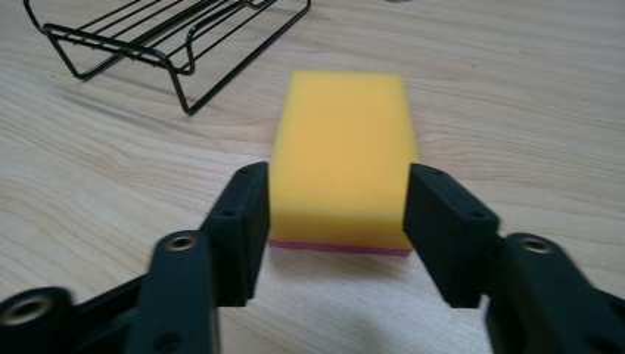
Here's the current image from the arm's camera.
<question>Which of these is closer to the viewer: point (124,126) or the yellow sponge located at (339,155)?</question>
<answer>the yellow sponge located at (339,155)</answer>
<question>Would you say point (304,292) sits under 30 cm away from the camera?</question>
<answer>yes</answer>
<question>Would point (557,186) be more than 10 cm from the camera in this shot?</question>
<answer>yes</answer>
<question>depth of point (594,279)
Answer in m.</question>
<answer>0.140 m</answer>
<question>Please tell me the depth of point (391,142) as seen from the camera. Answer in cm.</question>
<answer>15.8 cm</answer>
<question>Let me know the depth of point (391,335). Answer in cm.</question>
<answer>12.7 cm</answer>
